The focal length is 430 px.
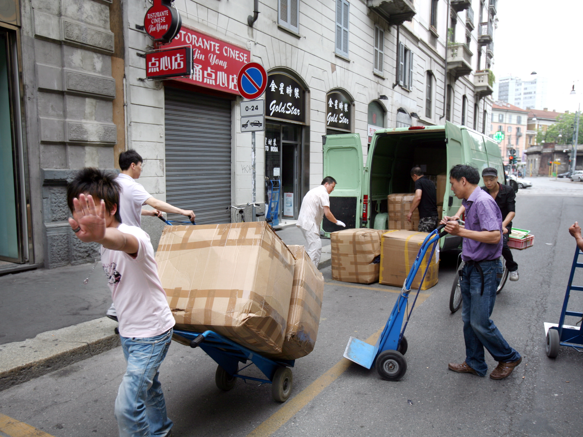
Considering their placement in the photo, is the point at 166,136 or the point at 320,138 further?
the point at 320,138

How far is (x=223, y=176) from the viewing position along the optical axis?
10010 mm

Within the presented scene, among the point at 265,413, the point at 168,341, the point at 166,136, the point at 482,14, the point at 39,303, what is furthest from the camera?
the point at 482,14

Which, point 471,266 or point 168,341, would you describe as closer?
point 168,341

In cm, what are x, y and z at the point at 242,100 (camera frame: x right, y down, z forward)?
(-109, -267, 980)

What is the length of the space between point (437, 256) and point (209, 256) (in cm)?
456

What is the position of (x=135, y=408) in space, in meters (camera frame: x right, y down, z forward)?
(-0.77, 0.95, 2.17)

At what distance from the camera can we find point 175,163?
8.80 metres

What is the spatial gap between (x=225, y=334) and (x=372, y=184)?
6.24 metres

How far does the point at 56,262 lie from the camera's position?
6.64 m

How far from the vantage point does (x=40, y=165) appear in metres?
6.46

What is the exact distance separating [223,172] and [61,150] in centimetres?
386

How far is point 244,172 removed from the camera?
10.4 m

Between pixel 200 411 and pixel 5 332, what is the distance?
2.37 m

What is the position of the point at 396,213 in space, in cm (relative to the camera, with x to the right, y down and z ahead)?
(186, -8, 768)

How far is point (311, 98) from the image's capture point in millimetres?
12672

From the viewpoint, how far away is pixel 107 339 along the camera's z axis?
4251 mm

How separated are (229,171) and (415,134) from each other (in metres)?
4.45

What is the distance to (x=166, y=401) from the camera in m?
3.29

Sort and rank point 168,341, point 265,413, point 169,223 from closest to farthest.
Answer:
point 168,341
point 265,413
point 169,223

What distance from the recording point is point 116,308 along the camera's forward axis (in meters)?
2.27

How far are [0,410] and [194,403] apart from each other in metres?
1.37

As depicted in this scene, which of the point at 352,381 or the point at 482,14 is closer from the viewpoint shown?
the point at 352,381
